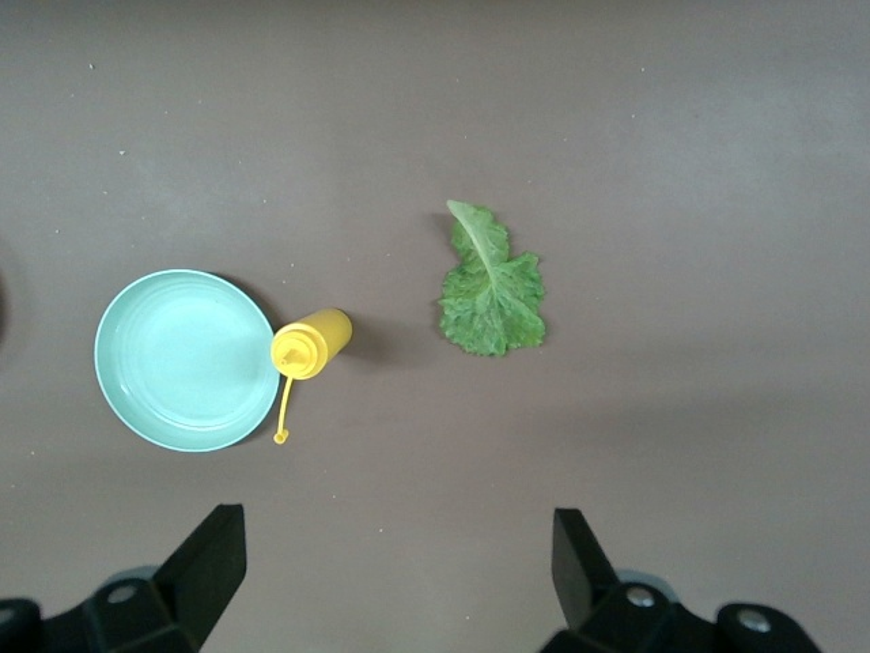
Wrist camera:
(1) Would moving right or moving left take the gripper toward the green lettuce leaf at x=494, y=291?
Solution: Right
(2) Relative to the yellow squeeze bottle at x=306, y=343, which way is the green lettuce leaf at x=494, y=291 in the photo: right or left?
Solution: Right
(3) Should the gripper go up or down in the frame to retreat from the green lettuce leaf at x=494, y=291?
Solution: Down
